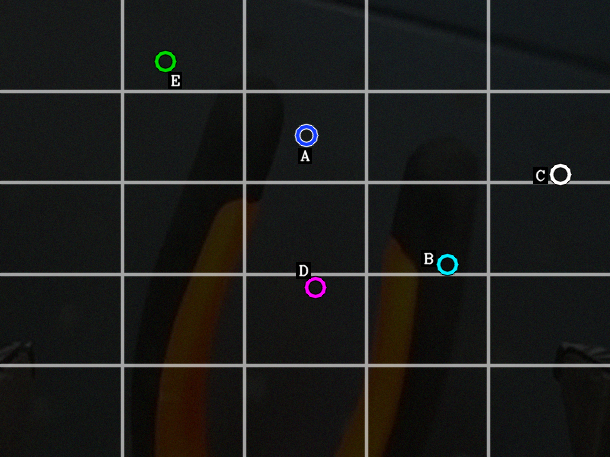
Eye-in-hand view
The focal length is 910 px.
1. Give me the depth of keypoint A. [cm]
roughly 20.8 cm
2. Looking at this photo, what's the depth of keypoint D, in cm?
roughly 20.3 cm
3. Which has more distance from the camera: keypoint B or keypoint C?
keypoint C
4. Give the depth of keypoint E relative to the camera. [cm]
roughly 21.8 cm
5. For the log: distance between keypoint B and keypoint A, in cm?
roughly 6.8 cm
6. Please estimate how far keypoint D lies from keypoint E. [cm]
roughly 6.5 cm
